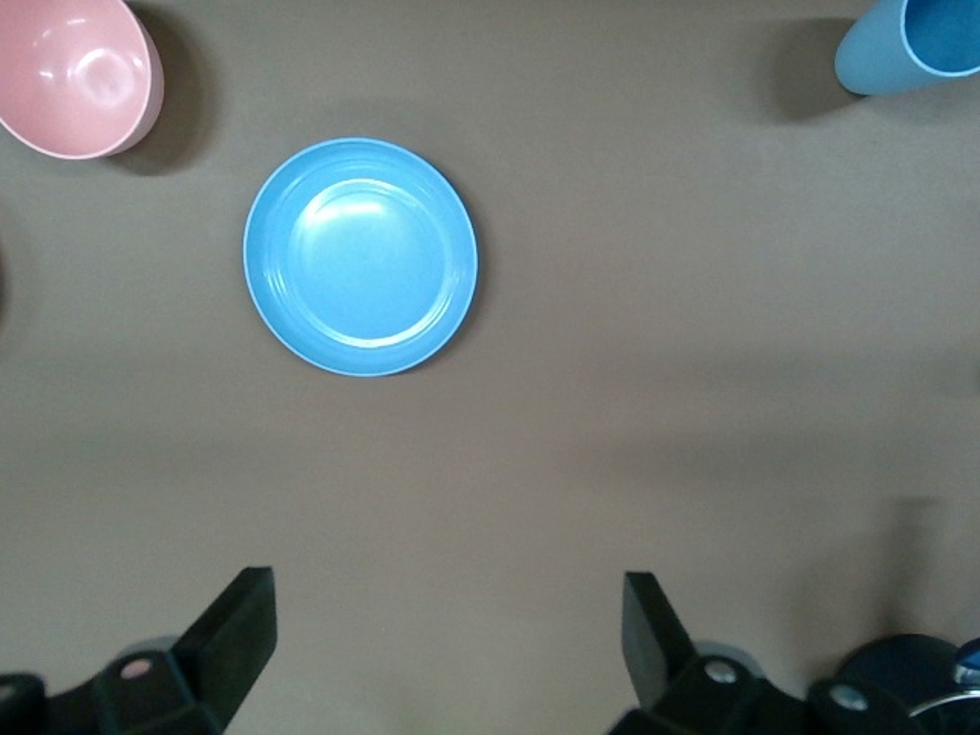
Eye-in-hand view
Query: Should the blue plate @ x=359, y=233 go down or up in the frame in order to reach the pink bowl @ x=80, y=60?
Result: up
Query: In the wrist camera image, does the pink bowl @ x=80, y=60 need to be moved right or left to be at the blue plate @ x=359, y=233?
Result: right
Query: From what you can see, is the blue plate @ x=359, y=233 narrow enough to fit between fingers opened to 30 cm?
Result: yes
